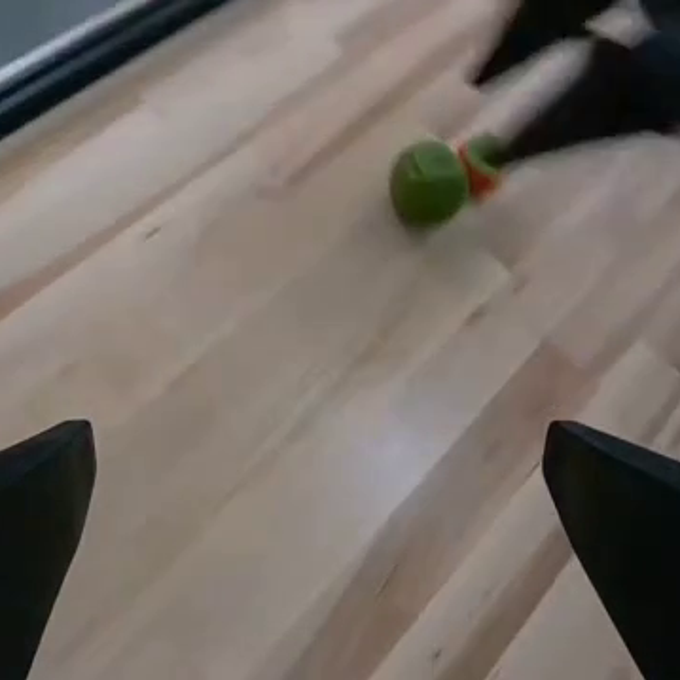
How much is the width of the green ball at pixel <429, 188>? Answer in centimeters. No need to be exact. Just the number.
4
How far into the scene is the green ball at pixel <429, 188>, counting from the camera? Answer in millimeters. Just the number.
363
